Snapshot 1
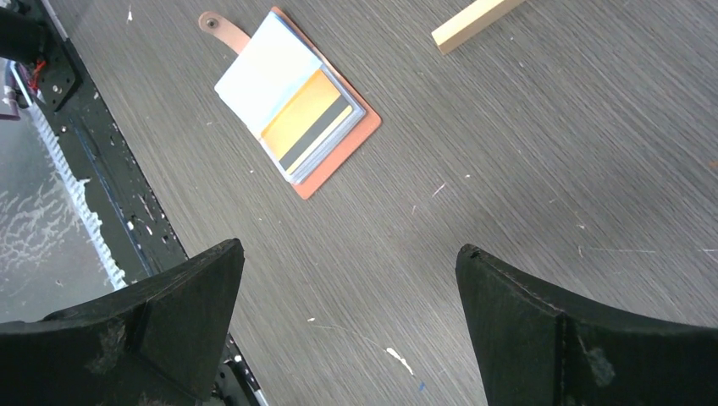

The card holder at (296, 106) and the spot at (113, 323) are 28.6 cm apart.
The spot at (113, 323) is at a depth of 7.1 cm.
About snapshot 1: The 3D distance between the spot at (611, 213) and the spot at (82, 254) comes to 58.8 cm.
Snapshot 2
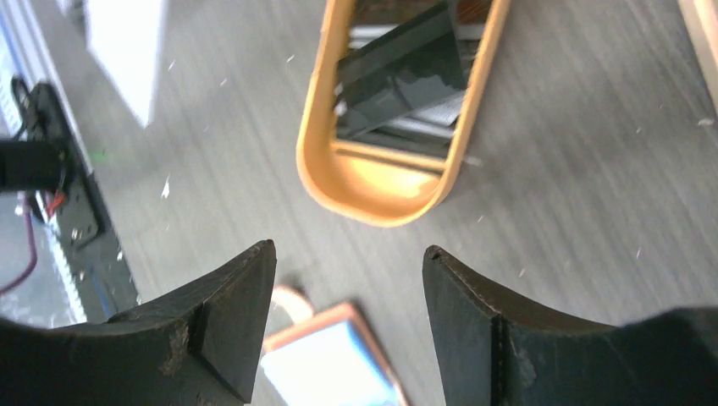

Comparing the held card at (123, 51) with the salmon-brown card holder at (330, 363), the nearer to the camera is the salmon-brown card holder.
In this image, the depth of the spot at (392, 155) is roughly 24.3 cm.
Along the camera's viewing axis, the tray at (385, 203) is 25.9 cm out.
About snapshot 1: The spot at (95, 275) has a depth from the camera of 47.0 cm.
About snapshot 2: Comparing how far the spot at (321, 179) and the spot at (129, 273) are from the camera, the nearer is the spot at (321, 179).
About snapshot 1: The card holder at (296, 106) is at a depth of 33.3 cm.
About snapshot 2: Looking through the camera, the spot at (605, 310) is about 21.6 cm away.
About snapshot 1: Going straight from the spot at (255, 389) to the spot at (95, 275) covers 27.1 cm.
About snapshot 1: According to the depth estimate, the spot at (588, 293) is 25.6 cm from the camera.
